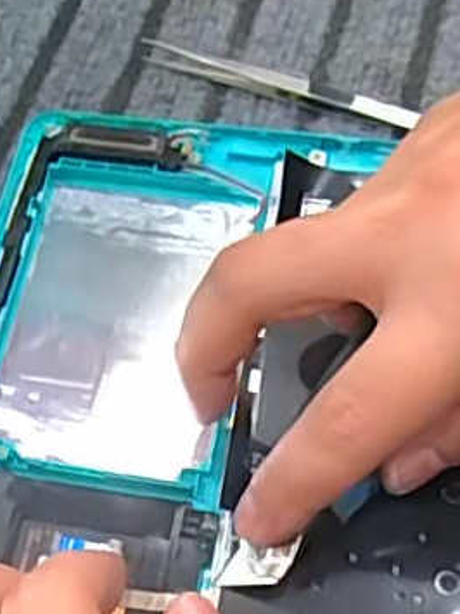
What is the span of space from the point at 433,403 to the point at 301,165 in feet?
0.47

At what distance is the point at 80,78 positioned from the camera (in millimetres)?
385

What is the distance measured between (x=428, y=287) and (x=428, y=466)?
0.05 meters

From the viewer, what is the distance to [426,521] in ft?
0.92

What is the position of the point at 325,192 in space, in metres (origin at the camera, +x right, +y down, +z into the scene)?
(0.033, -0.039, 0.346)

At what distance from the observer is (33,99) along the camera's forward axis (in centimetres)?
38.0

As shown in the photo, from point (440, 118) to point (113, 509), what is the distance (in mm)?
139

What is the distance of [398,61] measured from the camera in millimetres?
392

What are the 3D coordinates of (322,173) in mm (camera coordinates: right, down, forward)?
(32, -46, 349)

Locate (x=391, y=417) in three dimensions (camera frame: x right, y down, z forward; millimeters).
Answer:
(38, 26, 228)

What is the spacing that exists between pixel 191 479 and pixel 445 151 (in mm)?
117

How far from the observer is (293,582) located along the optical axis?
26.7 cm

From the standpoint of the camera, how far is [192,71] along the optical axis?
0.38m

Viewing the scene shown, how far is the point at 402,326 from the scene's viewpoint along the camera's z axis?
8.90 inches

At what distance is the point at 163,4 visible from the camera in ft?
1.34

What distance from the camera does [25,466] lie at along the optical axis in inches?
11.23
